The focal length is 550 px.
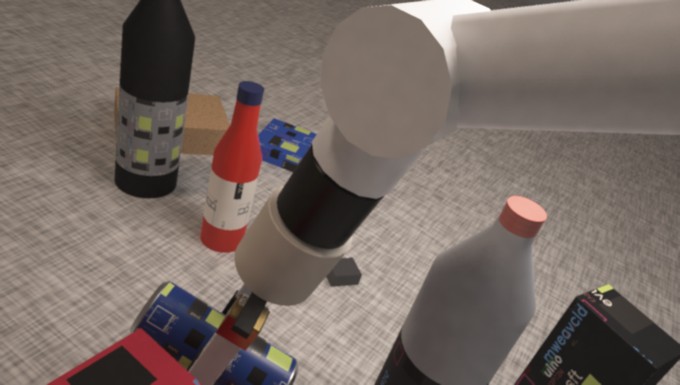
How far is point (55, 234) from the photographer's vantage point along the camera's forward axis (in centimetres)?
68.1

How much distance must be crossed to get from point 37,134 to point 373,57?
751 millimetres

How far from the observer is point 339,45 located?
27.0cm

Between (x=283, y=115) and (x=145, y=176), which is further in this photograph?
(x=283, y=115)

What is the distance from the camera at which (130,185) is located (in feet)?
2.531

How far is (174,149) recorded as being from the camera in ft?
2.509

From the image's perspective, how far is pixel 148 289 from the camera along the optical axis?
0.650 meters

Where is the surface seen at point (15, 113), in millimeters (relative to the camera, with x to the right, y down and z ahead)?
(-514, -125, 869)

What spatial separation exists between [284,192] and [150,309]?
16.7 centimetres

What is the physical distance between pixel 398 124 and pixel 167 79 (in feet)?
1.649

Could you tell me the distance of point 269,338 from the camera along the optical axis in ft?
2.095

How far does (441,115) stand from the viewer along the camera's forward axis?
250mm

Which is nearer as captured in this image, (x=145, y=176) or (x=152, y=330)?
(x=152, y=330)

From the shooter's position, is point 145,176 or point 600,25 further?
point 145,176

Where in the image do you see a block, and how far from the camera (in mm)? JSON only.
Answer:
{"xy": [345, 273], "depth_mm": 734}

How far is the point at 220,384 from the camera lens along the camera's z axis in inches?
17.19

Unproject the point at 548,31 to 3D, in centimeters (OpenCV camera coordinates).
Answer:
(8.5, -6.6, 22.4)

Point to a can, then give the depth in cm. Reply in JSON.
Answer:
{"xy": [195, 327], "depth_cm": 43.2}

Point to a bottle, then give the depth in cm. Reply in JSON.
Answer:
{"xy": [234, 174], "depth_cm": 66.6}

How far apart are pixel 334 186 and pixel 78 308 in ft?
1.397
